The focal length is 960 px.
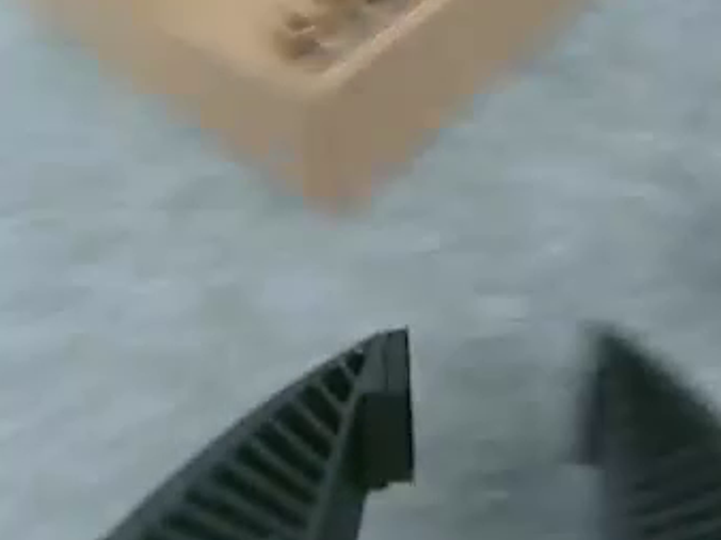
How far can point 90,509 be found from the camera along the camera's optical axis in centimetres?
29.9

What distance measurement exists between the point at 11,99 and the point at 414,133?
16.2 centimetres

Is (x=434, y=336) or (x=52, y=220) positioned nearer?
(x=434, y=336)

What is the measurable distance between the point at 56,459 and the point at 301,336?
0.08 meters

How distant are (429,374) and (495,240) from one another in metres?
0.06

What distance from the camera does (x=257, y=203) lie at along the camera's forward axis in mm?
363

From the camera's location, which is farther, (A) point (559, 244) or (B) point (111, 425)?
(A) point (559, 244)

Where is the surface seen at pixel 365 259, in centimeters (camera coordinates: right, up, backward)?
(0.2, 0.4, -34.5)

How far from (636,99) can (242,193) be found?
0.16 meters

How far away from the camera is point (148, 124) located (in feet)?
1.28

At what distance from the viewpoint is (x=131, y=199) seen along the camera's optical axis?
368 mm

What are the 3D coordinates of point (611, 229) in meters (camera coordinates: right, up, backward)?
(0.092, 0.015, -0.347)

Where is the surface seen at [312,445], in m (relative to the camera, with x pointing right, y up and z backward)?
(-0.005, -0.020, -0.114)

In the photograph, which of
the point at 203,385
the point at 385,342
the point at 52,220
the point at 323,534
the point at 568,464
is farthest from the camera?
the point at 52,220

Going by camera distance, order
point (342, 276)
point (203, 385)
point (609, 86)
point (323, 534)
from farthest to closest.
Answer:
point (609, 86) → point (342, 276) → point (203, 385) → point (323, 534)

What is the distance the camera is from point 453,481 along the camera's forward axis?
0.968 feet

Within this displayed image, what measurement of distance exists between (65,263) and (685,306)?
21.7cm

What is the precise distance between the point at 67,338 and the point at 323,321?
8.3cm

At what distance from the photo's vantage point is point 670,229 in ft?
1.13

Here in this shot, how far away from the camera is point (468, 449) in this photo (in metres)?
0.30

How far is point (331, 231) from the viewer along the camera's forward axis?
0.35 metres

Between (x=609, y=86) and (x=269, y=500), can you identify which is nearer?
(x=269, y=500)

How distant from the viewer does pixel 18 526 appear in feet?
0.98
